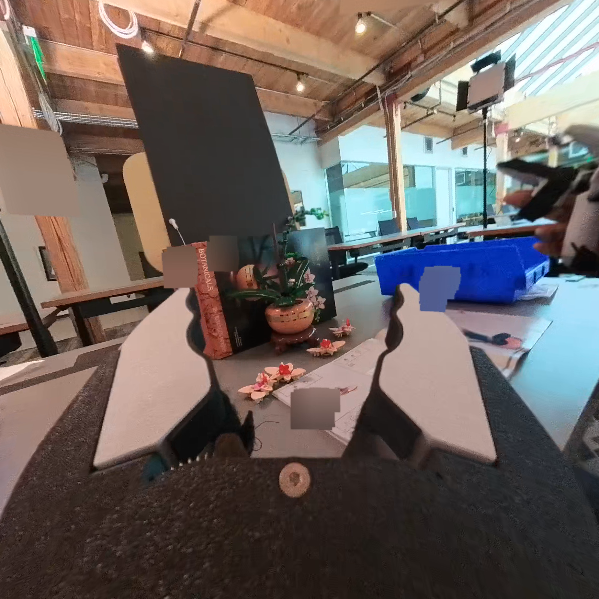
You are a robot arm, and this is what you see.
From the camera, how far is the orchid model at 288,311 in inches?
About 15.7 inches.
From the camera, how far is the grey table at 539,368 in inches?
About 11.1 inches.
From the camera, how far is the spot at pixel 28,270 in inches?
About 160.3 inches.
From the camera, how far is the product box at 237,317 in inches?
About 17.2 inches.
